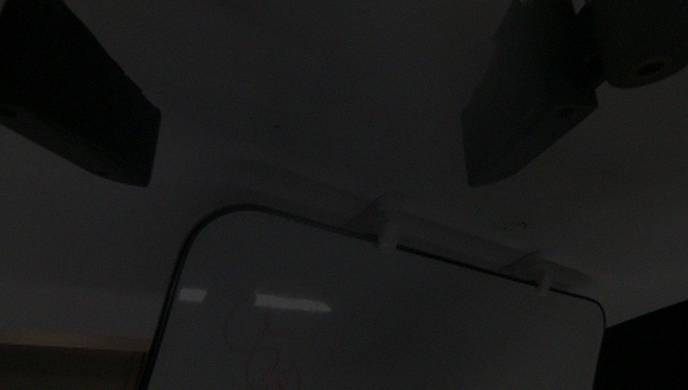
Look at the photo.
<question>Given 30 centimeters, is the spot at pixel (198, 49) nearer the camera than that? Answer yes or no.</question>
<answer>yes</answer>
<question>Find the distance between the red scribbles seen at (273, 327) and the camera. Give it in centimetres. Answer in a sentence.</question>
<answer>I'd say 17.9 centimeters.</answer>
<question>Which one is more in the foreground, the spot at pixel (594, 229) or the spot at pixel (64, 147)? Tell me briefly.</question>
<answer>Closer: the spot at pixel (64, 147)</answer>
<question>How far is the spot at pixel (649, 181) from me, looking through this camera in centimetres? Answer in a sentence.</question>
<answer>The depth is 24.1 centimeters.</answer>
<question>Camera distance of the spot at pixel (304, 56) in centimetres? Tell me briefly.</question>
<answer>Looks like 14.6 centimeters.</answer>
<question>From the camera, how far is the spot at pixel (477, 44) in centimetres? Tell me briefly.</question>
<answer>Depth: 15.1 centimeters.</answer>
